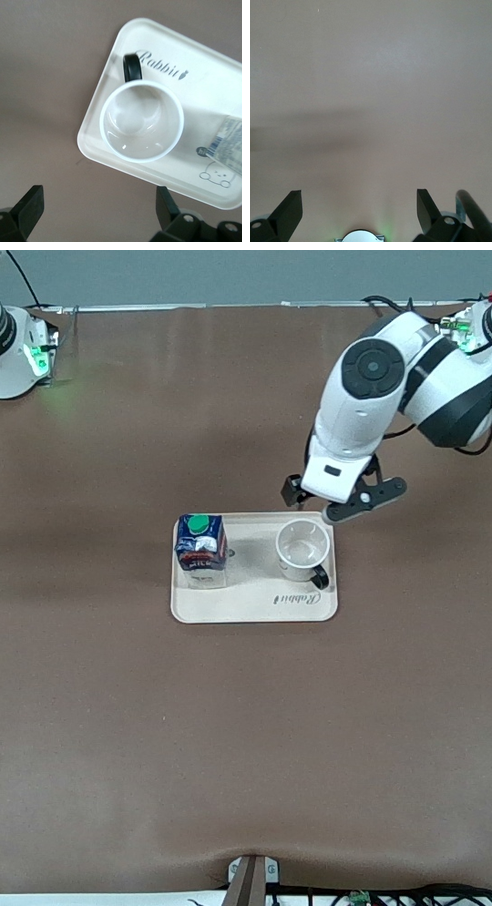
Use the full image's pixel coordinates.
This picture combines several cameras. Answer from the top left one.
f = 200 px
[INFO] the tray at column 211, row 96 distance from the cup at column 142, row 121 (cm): 11.3
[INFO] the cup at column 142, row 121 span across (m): 0.097
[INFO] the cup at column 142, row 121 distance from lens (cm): 30.6
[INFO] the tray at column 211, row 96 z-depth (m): 0.297
